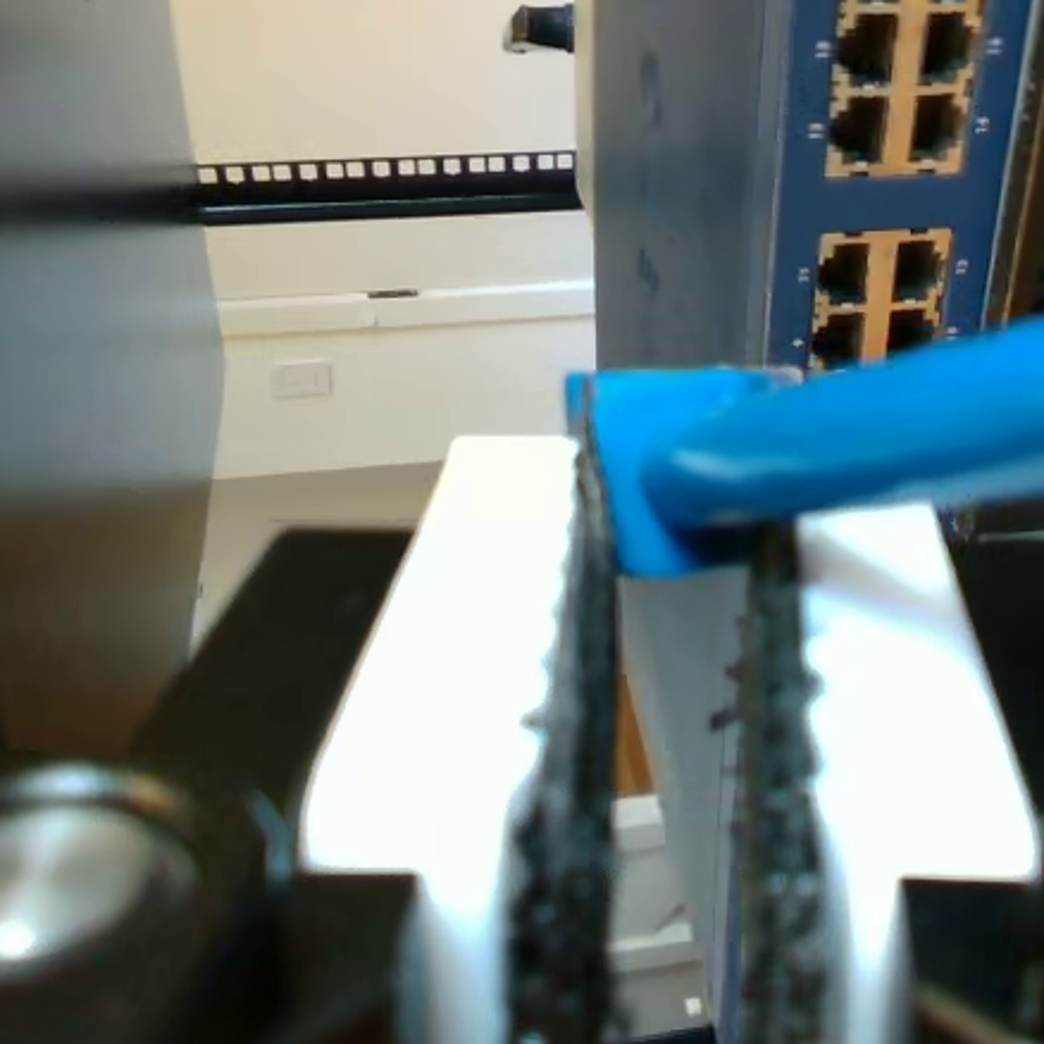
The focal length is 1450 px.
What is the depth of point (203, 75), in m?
2.829
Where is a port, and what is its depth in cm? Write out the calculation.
Pixel: (864, 48)
Edges: (862, 83), (869, 14)
Size in the image = √((869 - 862)² + (83 - 14)²) = 69 px
Physical size ≈ 1.2 cm
Depth = focal length × physical size / size in the image = 1450 × 1.2 / 69 = 25.2 cm
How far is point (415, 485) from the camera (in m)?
3.417
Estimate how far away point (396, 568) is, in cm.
9.1
